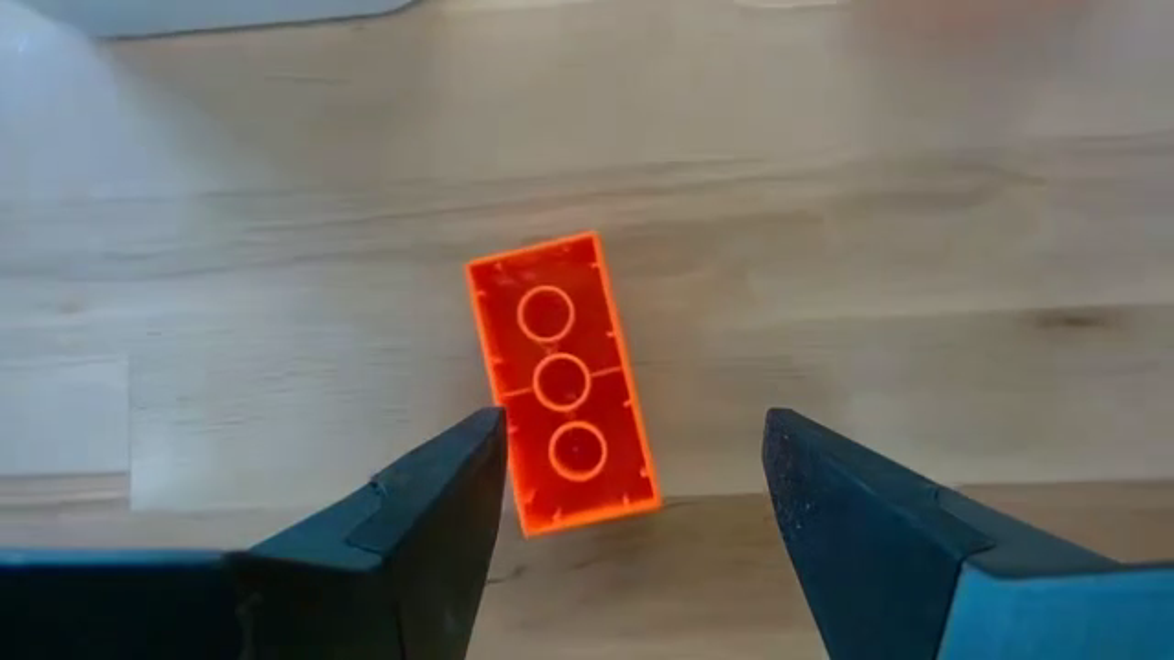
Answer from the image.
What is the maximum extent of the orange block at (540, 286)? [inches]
2.6 in
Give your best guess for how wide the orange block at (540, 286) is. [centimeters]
3.2 cm
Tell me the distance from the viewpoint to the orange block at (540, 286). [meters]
0.138 m
